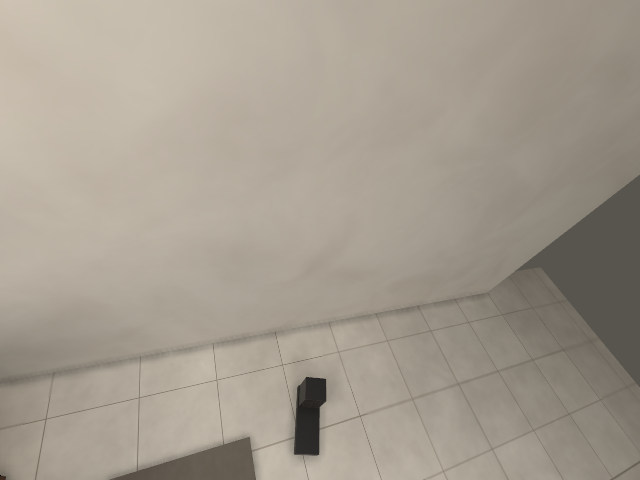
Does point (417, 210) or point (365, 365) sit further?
point (365, 365)

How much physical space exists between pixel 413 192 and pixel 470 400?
1268 millimetres

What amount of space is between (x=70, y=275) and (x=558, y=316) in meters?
2.752

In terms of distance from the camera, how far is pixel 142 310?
3.575 ft

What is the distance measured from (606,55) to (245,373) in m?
1.642

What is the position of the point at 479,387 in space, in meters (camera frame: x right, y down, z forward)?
(0.862, 0.797, 1.706)

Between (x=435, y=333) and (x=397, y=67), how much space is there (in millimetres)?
1587

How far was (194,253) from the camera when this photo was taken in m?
0.933

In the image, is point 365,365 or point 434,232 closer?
point 434,232

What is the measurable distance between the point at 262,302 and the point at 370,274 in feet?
1.585

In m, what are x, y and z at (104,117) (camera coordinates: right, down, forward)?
(-0.385, -0.219, 0.565)

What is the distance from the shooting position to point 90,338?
1133 mm

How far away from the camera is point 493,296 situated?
2172 mm

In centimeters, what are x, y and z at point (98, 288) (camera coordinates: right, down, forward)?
(-65.2, 14.3, 92.9)

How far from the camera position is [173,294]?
3.506 feet

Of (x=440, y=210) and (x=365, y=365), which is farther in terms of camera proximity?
(x=365, y=365)

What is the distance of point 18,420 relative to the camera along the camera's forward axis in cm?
113.6

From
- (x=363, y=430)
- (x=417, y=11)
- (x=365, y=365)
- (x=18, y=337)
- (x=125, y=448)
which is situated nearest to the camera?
(x=417, y=11)

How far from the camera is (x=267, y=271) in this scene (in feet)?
3.705

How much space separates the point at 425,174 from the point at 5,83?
0.935m

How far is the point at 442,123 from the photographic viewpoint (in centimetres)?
81.7

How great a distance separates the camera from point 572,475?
1.539 meters

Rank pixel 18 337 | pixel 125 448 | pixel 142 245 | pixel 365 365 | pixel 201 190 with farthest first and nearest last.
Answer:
1. pixel 365 365
2. pixel 125 448
3. pixel 18 337
4. pixel 142 245
5. pixel 201 190
